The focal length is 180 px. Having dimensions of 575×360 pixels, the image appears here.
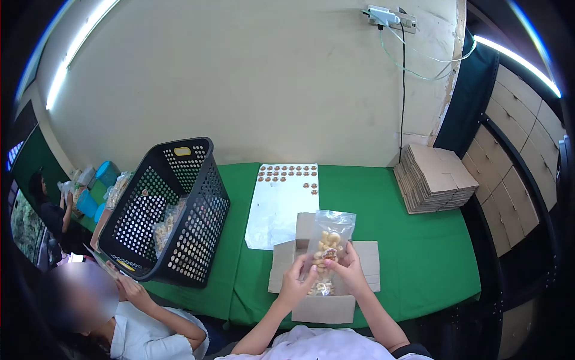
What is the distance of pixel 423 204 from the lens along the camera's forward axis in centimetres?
71.0

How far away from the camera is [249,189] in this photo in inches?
36.42

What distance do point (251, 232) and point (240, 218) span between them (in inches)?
3.54

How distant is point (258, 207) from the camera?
0.859 metres

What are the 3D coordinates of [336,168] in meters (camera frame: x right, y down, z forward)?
(0.256, -0.079, 0.999)

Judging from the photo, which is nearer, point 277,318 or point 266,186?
point 277,318

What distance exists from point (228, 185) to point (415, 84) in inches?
40.84

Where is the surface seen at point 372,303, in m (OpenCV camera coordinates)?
(0.177, 0.260, 0.305)

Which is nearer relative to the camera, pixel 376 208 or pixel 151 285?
pixel 151 285

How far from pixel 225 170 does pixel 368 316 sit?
39.26 inches

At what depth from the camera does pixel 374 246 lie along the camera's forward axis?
0.592m

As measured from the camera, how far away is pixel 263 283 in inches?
24.41

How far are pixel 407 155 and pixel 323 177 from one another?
482 millimetres

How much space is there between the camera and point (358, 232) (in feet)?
2.440

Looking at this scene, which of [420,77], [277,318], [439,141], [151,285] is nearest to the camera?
[277,318]

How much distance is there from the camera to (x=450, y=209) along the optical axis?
2.472ft

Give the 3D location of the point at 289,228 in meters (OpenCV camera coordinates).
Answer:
(-0.004, 0.196, 0.771)

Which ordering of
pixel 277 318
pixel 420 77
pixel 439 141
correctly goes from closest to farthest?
pixel 277 318 → pixel 420 77 → pixel 439 141

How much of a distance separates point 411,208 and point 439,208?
0.197 meters

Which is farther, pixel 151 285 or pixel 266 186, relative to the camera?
pixel 266 186

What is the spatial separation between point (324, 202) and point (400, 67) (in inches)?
27.13

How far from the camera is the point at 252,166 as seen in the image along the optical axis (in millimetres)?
1036

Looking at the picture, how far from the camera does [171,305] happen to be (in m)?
0.509
